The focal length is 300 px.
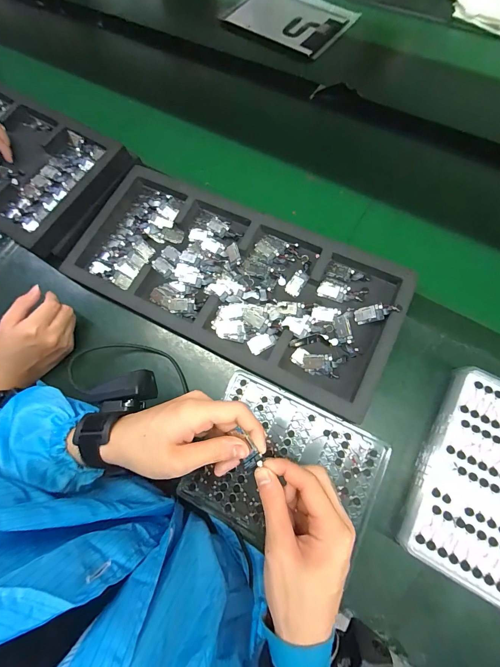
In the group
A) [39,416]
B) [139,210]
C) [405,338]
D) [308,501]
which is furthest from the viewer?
[139,210]

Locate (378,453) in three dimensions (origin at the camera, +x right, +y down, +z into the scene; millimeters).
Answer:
(158, 144, 375)

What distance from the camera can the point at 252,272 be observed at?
440 mm

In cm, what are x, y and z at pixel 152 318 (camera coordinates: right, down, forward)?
(-14.1, -2.4, 43.5)

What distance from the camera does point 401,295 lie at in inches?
15.42

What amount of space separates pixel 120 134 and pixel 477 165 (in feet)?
2.42

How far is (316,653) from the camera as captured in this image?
24.2 cm

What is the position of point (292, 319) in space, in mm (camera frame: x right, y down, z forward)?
(59, -22, 415)

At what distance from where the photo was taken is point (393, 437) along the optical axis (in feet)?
1.25

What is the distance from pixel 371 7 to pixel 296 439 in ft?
3.06

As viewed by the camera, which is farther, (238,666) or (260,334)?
(260,334)

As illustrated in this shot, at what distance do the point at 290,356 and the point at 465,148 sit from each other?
53.1cm

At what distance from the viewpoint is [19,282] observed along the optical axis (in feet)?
1.60

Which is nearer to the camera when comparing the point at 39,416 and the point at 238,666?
the point at 238,666

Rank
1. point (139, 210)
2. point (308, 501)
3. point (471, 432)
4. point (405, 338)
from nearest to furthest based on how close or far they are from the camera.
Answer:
1. point (308, 501)
2. point (471, 432)
3. point (405, 338)
4. point (139, 210)

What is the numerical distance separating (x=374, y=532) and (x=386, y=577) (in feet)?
0.14

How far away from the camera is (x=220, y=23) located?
25.86 inches

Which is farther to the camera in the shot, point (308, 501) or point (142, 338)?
point (142, 338)

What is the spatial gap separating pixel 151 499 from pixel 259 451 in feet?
0.50

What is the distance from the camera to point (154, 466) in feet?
0.89

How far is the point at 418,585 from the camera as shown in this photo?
13.73 inches

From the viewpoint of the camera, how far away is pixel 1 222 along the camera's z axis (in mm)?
473

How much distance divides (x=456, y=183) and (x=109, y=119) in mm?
752
